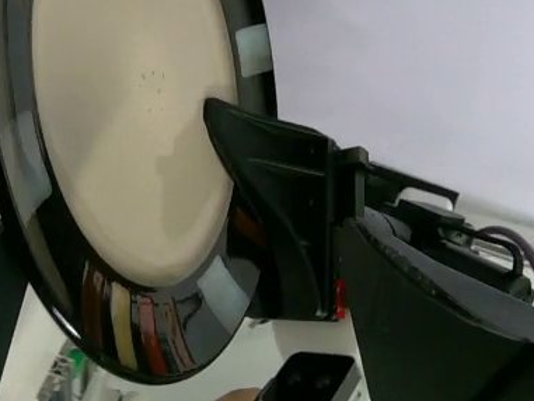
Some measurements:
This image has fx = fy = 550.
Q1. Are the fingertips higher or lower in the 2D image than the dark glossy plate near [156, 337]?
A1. higher

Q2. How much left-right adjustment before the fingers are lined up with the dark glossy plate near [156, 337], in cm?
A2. left 1.1

